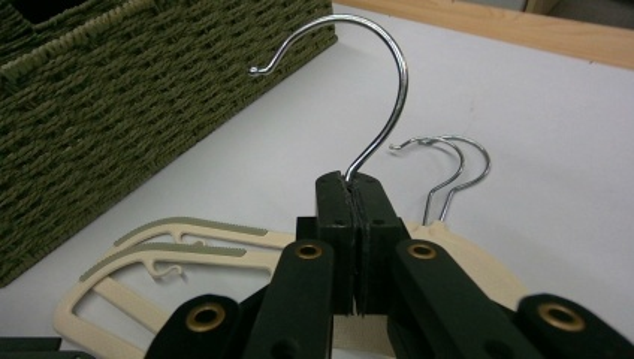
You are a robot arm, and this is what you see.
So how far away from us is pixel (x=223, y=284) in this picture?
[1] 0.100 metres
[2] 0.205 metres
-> [2]
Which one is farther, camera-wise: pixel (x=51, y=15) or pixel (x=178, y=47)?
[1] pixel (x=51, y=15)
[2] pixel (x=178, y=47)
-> [1]
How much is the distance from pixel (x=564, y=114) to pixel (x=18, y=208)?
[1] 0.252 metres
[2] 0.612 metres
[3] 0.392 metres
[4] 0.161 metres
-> [3]
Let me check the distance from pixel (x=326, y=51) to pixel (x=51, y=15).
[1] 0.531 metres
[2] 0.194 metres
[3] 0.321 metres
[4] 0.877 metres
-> [3]
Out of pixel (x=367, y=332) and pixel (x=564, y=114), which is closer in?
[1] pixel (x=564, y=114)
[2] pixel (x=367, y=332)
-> [2]
